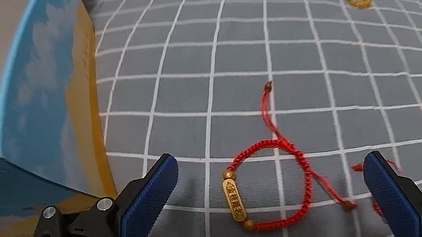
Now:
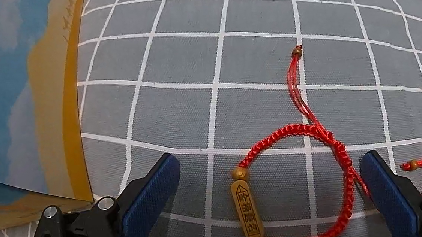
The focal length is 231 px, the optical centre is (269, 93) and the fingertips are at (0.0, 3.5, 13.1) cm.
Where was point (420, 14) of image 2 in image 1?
[379, 40]
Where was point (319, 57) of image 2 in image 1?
[286, 88]
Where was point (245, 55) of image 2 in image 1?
[229, 90]
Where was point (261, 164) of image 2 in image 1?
[243, 168]
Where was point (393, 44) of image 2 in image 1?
[350, 71]
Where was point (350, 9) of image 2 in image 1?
[312, 45]
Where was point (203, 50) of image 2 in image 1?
[199, 87]
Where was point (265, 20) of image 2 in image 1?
[244, 61]
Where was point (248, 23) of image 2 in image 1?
[231, 64]
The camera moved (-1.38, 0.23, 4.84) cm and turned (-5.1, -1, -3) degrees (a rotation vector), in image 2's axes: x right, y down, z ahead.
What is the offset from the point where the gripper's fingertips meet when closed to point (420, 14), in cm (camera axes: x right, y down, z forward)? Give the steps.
Match in image 1: (379, 40)
Lens distortion: too large to triangulate
Estimated depth ≈ 17.9 cm
Right of the camera ≈ 14.5 cm
Down from the camera ≈ -7.7 cm
From the fingertips = (right, down, depth) - fingertips = (14.5, -7.7, 17.9) - (0.0, 3.5, 13.1) = (14.5, -11.2, 4.8) cm
If I closed now, would that point be between the fingertips? no
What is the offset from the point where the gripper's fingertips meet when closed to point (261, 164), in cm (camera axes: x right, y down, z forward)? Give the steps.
Match in image 1: (243, 168)
Lens distortion: too large to triangulate
Estimated depth ≈ 11.0 cm
Right of the camera = (x - centre x) * depth / focal length = (261 - 269) * 11.0 / 231 = -0.4 cm
Down from the camera = (y - centre y) * depth / focal length = (164 - 93) * 11.0 / 231 = 3.4 cm
From the fingertips = (right, down, depth) - fingertips = (-0.4, 3.4, 11.0) - (0.0, 3.5, 13.1) = (-0.4, -0.1, -2.1) cm
If I closed now, would that point be between the fingertips? yes
